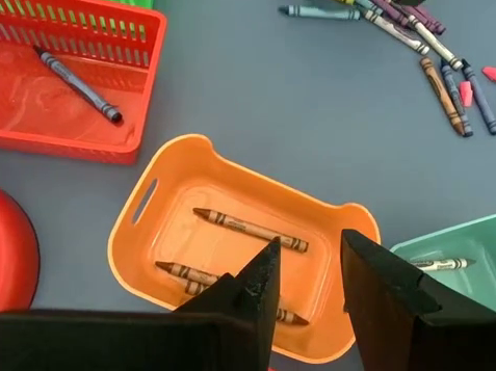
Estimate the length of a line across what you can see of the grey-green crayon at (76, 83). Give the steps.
Real size ≈ 9.3 cm
Endpoints: (34, 47), (120, 120)
Apparent size = √((120 − 34)² + (120 − 47)²) = 113 px
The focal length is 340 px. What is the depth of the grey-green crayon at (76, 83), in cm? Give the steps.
Distance = focal length × real size / apparent size = 340 × 9.3 / 113 = 28.0 cm
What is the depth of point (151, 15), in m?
0.240
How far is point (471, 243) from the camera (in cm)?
30.1
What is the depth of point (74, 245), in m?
0.236
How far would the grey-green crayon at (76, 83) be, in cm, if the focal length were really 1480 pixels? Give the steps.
Distance = focal length × real size / apparent size = 1480 × 9.3 / 113 = 121.8 cm
